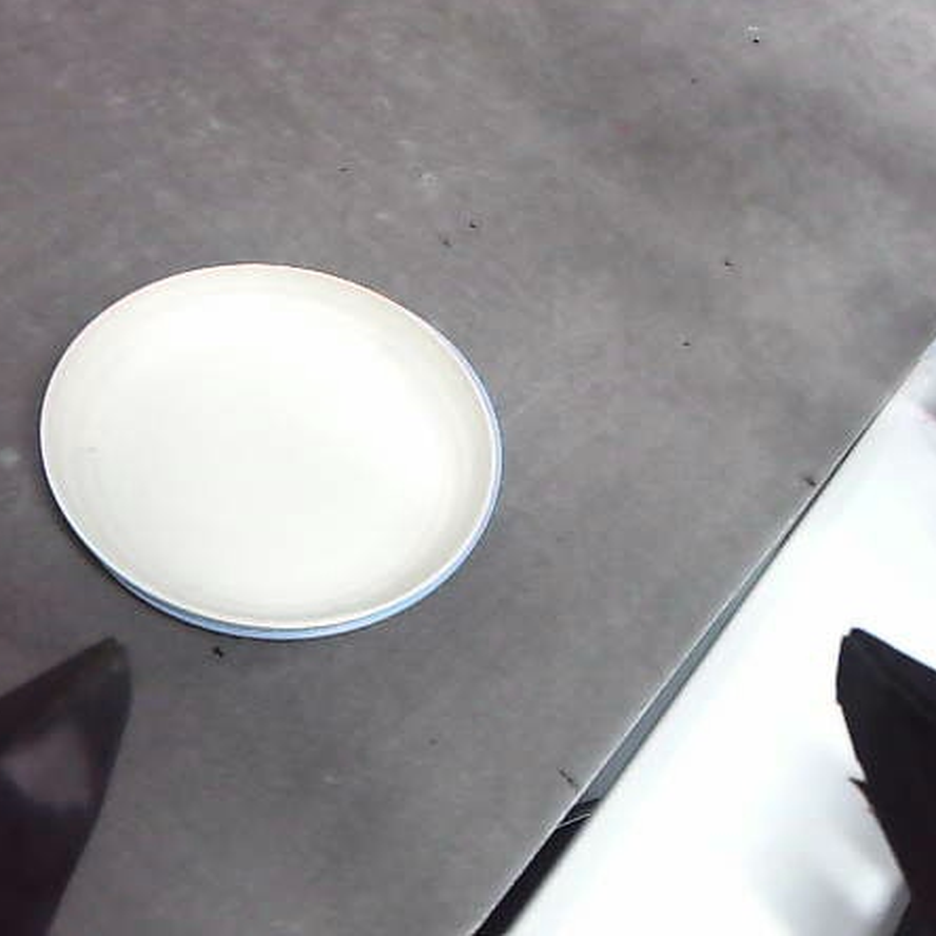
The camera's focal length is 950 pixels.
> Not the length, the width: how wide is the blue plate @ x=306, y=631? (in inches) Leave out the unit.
8.4
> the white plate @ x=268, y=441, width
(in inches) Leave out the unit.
8.4
